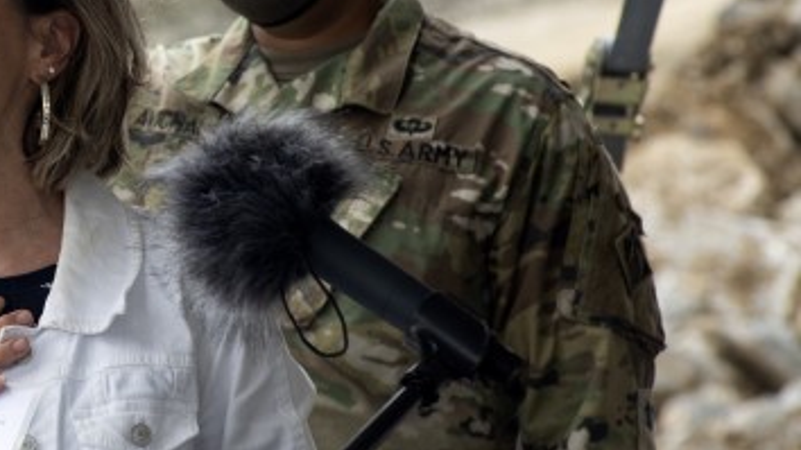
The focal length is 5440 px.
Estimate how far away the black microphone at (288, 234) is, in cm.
498.1
